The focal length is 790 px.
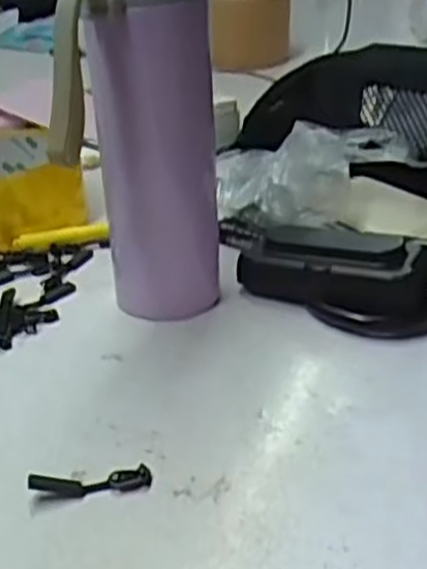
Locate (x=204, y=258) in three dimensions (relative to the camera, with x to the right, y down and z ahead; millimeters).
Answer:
(-6, -15, 483)

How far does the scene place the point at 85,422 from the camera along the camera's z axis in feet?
1.26

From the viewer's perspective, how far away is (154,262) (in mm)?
469

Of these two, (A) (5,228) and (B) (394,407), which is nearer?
(B) (394,407)

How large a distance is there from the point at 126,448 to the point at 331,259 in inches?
6.51

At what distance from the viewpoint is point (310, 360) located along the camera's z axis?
0.42 metres

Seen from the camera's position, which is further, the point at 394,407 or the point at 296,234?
the point at 296,234

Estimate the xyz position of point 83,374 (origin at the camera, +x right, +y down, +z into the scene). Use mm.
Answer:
(-71, 49, 425)

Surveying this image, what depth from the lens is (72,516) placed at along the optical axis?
1.081ft

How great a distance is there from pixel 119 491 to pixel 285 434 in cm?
8.5

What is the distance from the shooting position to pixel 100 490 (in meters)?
0.34

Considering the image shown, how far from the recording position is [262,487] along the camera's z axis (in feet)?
1.12

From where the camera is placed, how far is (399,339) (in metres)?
0.44

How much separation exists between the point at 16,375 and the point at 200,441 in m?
0.12

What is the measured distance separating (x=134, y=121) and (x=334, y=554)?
24.0 centimetres

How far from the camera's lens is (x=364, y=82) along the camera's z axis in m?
0.62

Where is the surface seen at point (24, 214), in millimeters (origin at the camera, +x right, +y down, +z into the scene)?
(-134, -49, 559)

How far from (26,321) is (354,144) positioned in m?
0.26

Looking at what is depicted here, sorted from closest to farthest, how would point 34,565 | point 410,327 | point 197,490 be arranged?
1. point 34,565
2. point 197,490
3. point 410,327

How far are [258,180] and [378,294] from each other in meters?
0.15

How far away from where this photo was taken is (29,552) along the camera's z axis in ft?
1.02

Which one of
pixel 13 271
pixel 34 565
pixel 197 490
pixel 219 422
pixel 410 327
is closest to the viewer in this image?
pixel 34 565

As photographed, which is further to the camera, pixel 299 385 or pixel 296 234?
pixel 296 234
